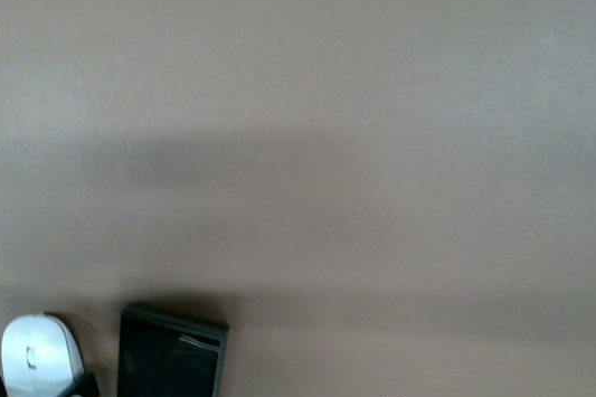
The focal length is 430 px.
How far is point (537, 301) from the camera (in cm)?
25.1
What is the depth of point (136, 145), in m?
0.267
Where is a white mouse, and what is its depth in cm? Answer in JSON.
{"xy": [38, 351], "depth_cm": 30.0}
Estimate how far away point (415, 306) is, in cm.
26.5
